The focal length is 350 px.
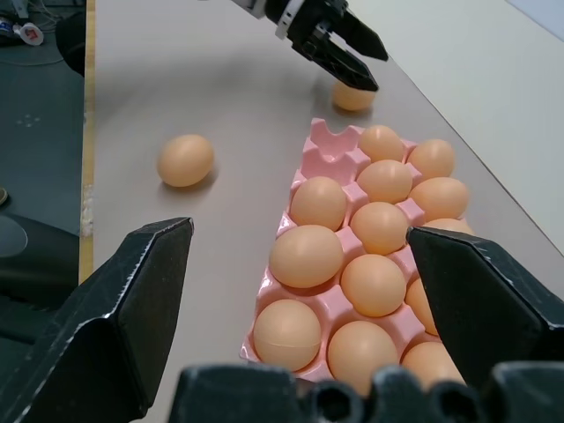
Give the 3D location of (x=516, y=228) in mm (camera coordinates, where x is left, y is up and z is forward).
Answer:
(-215, -18, 314)

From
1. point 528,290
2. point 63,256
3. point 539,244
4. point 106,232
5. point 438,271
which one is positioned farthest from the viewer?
point 63,256

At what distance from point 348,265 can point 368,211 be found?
0.046 metres

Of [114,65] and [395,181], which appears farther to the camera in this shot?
[114,65]

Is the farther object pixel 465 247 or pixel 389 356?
pixel 389 356

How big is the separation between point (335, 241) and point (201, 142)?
0.139 m

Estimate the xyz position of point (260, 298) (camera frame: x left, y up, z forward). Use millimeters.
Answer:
(11, -54, 211)

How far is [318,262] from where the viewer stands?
0.208 meters

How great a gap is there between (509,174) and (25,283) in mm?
538

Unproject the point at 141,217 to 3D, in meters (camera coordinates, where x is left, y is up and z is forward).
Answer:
(0.107, -0.006, 0.270)

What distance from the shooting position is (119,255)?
69mm

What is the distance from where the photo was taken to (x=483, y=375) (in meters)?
0.070

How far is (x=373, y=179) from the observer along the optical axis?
0.273 metres

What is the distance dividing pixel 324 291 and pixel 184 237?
13.7 cm

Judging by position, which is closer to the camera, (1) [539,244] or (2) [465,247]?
(2) [465,247]

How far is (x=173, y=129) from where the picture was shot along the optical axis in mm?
337

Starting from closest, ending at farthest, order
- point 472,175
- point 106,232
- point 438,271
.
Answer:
1. point 438,271
2. point 106,232
3. point 472,175

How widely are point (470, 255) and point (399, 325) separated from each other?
0.480ft

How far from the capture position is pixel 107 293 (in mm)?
60

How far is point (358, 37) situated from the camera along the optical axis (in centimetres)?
37.9

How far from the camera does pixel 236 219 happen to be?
0.919 feet

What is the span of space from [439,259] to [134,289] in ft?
0.230

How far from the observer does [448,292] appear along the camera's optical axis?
0.082 metres
